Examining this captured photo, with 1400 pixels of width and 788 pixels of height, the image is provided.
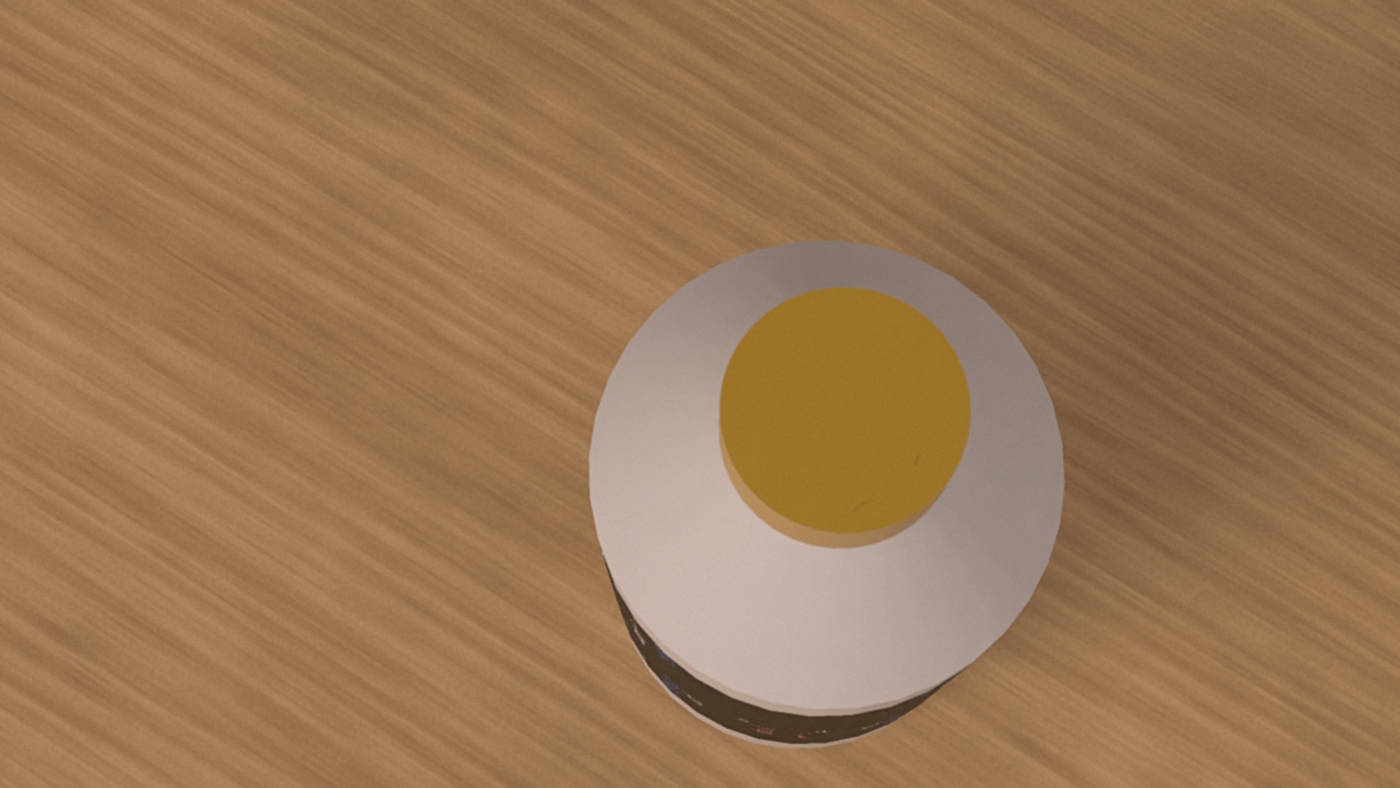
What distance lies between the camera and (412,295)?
423 millimetres

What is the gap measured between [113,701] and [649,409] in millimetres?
148

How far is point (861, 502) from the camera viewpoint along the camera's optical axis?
27.4 centimetres

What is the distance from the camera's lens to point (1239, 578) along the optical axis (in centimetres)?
41.2

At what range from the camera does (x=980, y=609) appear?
1.010 ft

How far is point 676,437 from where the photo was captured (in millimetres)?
302

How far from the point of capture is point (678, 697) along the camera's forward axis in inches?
15.44

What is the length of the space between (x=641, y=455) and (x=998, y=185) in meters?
0.14

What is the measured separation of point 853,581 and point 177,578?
163 mm

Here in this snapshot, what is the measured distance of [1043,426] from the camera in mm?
315

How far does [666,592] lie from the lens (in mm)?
308

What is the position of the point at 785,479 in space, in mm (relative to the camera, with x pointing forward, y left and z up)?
(275, -10, -10)

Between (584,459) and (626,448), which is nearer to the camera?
(626,448)

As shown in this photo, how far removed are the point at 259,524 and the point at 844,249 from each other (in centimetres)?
14.2

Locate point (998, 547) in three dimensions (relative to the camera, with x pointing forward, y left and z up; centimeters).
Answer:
(30.5, -3.9, -2.0)

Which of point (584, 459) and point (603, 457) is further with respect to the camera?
point (584, 459)

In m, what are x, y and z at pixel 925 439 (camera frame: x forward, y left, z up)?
(0.276, -0.027, -0.005)

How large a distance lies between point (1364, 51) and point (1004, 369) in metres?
0.16

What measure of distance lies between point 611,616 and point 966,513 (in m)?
0.13

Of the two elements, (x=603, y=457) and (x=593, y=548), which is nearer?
(x=603, y=457)

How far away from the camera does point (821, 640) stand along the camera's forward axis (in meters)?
0.30
